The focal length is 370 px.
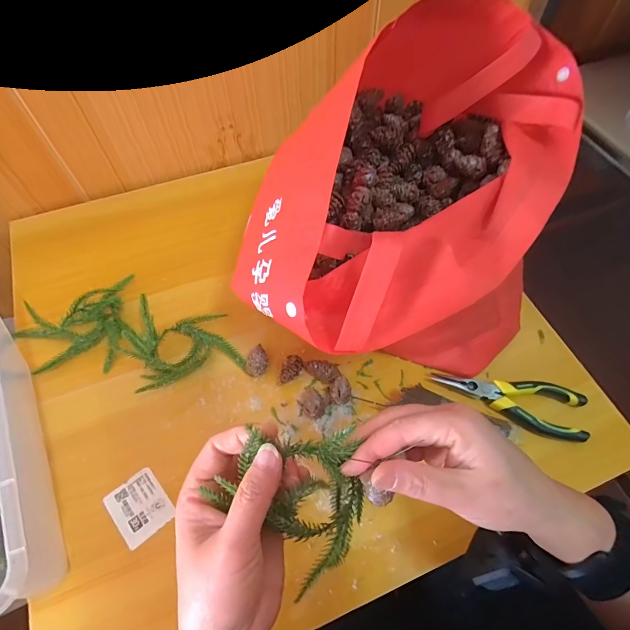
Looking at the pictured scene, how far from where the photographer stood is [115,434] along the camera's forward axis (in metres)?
0.378

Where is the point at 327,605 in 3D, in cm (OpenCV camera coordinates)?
(1.0, 24.9, 29.2)

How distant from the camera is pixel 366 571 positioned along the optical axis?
0.307 metres

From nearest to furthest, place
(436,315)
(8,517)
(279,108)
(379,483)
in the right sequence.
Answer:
(379,483) < (8,517) < (436,315) < (279,108)

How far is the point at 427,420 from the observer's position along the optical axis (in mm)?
209

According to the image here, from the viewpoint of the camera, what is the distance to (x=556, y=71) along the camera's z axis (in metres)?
0.413

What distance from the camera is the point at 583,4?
0.706 m

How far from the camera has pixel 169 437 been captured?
1.242 ft

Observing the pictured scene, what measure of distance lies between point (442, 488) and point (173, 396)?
1.001 feet

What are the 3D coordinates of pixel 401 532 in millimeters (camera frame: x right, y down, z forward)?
(80, 202, 322)

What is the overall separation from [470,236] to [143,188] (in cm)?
49.1

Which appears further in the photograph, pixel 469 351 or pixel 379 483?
pixel 469 351

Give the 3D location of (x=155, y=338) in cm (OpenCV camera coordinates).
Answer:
(-17.5, 3.0, 41.7)

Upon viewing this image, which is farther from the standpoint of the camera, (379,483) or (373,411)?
(373,411)

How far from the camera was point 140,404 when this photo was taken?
39.6cm

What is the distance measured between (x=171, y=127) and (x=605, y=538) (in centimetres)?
63.5

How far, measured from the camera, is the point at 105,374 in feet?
1.375

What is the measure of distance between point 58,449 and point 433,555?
14.85 inches

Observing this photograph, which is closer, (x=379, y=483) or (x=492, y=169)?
(x=379, y=483)

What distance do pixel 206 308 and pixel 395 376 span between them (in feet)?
0.787

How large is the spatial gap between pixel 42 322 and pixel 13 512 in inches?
9.72

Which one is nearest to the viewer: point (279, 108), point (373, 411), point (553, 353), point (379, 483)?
point (379, 483)

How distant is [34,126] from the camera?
492 millimetres
